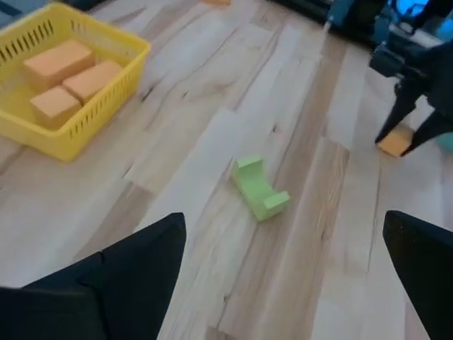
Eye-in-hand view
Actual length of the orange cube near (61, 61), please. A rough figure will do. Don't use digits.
Six centimetres.
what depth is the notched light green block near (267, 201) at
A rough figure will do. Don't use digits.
Twenty-nine centimetres.
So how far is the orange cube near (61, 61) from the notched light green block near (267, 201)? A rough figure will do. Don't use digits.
Twenty-five centimetres.
